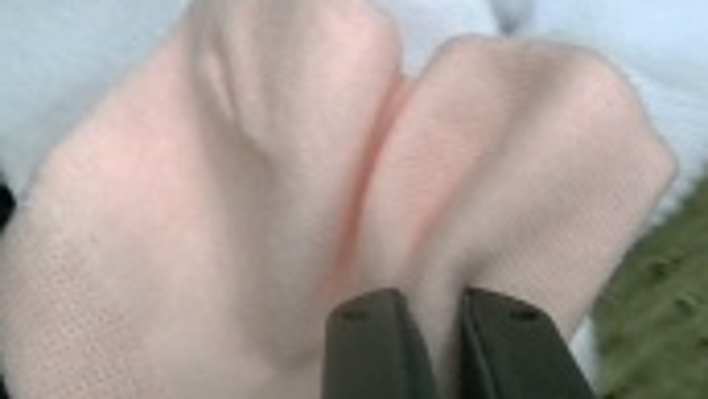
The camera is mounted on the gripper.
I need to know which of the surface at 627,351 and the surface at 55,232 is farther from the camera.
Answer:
The surface at 627,351.
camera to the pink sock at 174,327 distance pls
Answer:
103 millimeters.
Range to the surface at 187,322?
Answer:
103 millimeters.
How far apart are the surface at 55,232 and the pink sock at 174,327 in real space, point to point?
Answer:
17 millimeters.
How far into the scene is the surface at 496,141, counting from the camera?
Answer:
102 millimeters.
